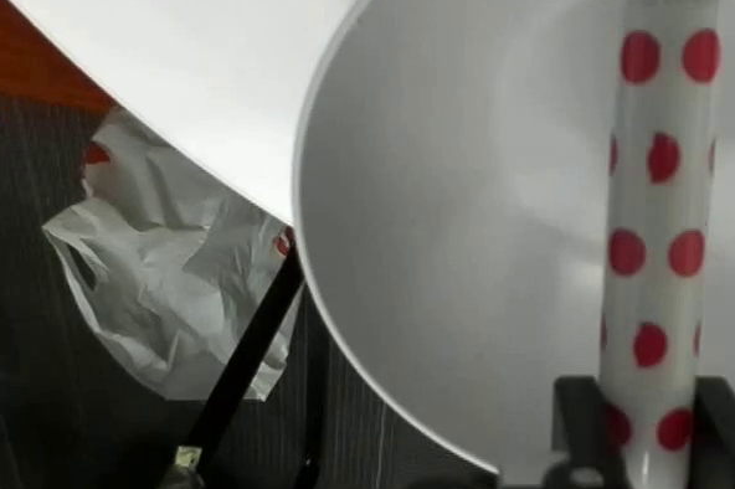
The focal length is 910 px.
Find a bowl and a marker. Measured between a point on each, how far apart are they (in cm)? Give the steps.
Bowl: pixel (417, 197), depth: about 25.1 cm
Marker: pixel (656, 210), depth: about 15.1 cm
Difference across the image: about 4.9 cm
Depth difference = 25.1 - 15.1 = 10.0 cm
Total distance = sqrt(difference across the image^2 + depth difference^2) = sqrt(4.9^2 + 10.0^2) = 11.1 cm
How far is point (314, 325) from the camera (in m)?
1.321
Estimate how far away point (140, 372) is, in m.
1.039
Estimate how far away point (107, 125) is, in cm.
98.6
